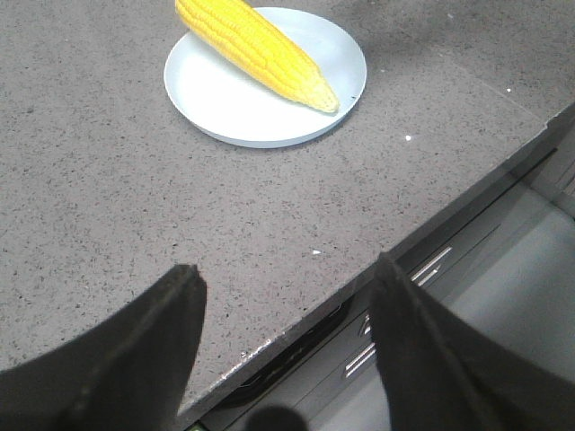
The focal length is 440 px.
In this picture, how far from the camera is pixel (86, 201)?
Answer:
It's about 34.3 cm away.
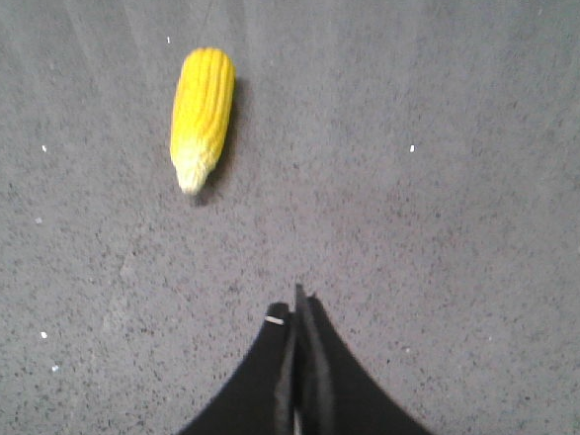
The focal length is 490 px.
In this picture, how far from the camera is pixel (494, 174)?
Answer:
It's about 40.5 cm away.
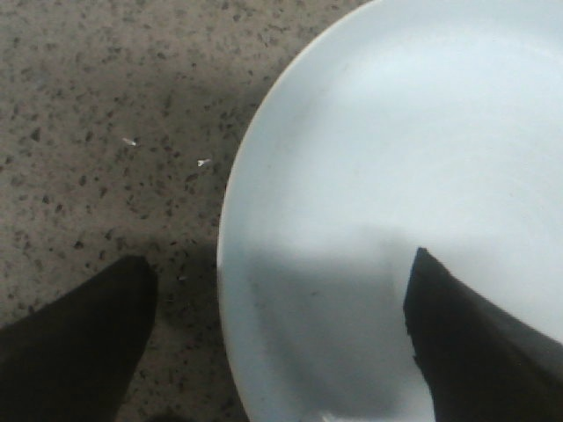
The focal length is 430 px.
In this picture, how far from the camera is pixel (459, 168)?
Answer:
It's about 15.5 cm away.
